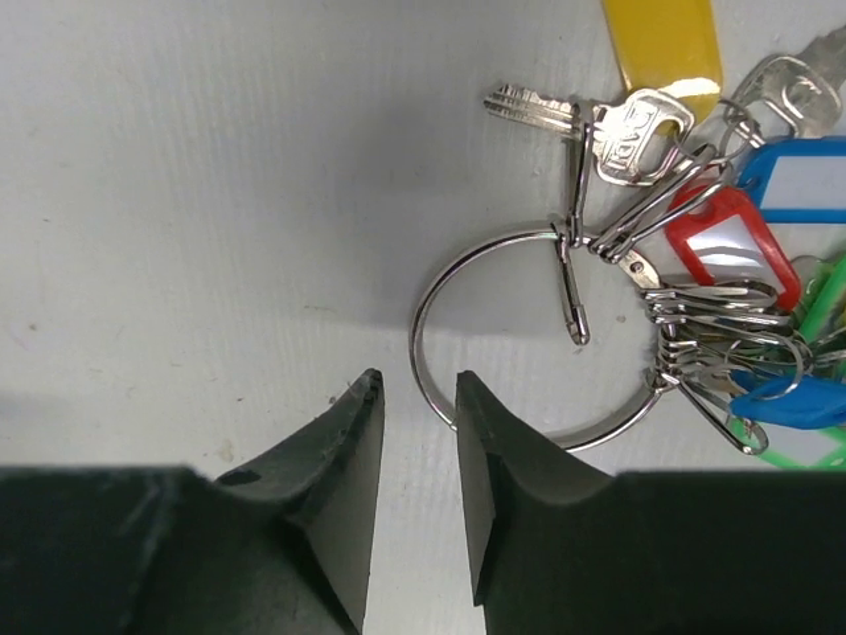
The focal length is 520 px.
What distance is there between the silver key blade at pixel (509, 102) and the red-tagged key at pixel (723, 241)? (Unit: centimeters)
7.2
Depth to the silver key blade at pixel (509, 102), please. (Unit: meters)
0.136
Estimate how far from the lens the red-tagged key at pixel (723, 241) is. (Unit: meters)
0.144
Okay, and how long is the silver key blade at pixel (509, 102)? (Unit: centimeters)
2.4
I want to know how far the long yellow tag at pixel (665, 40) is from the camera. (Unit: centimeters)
12.5
